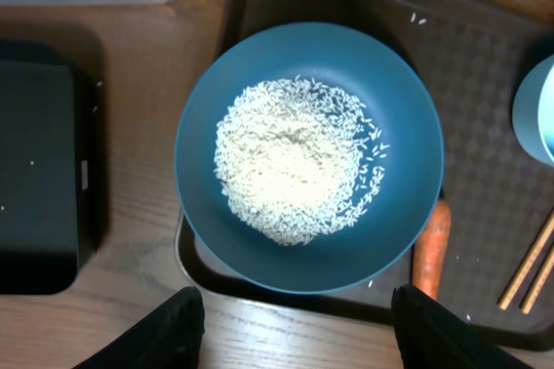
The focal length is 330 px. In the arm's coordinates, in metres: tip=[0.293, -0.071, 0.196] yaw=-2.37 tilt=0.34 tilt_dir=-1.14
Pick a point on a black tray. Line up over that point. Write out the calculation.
Black tray: at (475, 47)
Spot straight below the gripper: (271, 191)
Offset right in the image ≈ 0.181 m
Offset up in the image ≈ 0.127 m
Image right, in the arm's axes = (cos(yaw), sin(yaw)) = (cos(-2.37), sin(-2.37)) = (-0.717, -0.697)
Image up, in the arm's axes = (-sin(yaw), cos(yaw)) = (0.697, -0.717)
Move = offset right * image right + offset up * image up = 0.181 * (-0.717, -0.697) + 0.127 * (0.697, -0.717) = (-0.041, -0.217) m
New position = tip + move = (0.293, -0.071) + (-0.041, -0.217) = (0.252, -0.288) m
Distance to move = sqrt((-0.041)^2 + (-0.217)^2) = 0.221 m
Lined up before moving (within 0.02 m)? 0.221 >= 0.02, so no
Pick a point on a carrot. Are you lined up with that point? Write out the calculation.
Carrot: at (434, 237)
Spot straight below the gripper: (271, 191)
Offset right in the image ≈ 0.142 m
Offset up in the image ≈ -0.039 m
Image right, in the arm's axes = (cos(yaw), sin(yaw)) = (cos(-2.37), sin(-2.37)) = (-0.717, -0.697)
Image up, in the arm's axes = (-sin(yaw), cos(yaw)) = (0.697, -0.717)
Move = offset right * image right + offset up * image up = 0.142 * (-0.717, -0.697) + (-0.039) * (0.697, -0.717) = (-0.129, -0.071) m
New position = tip + move = (0.293, -0.071) + (-0.129, -0.071) = (0.164, -0.142) m
Distance to move = sqrt((-0.129)^2 + (-0.071)^2) = 0.147 m
Lined up (within 0.02 m)? 0.147 >= 0.02, so no
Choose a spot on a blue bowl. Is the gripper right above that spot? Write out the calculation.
Blue bowl: at (324, 51)
Spot straight below the gripper: (271, 191)
Offset right in the image ≈ 0.042 m
Offset up in the image ≈ 0.113 m
Image right, in the arm's axes = (cos(yaw), sin(yaw)) = (cos(-2.37), sin(-2.37)) = (-0.717, -0.697)
Image up, in the arm's axes = (-sin(yaw), cos(yaw)) = (0.697, -0.717)
Move = offset right * image right + offset up * image up = 0.042 * (-0.717, -0.697) + 0.113 * (0.697, -0.717) = (0.049, -0.110) m
New position = tip + move = (0.293, -0.071) + (0.049, -0.110) = (0.342, -0.181) m
Distance to move = sqrt(0.049^2 + (-0.110)^2) = 0.120 m
Lined up (within 0.02 m)? 0.120 >= 0.02, so no
